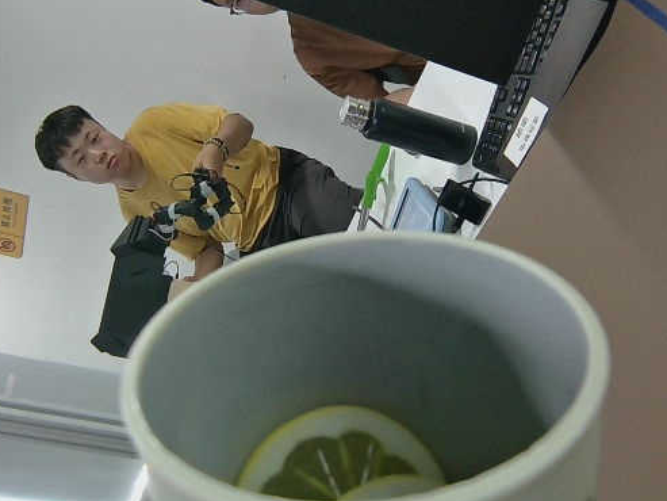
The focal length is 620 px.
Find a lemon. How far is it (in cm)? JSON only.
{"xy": [340, 458], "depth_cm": 14.9}
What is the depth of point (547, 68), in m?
0.757
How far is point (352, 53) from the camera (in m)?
1.709
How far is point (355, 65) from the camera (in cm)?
173.4
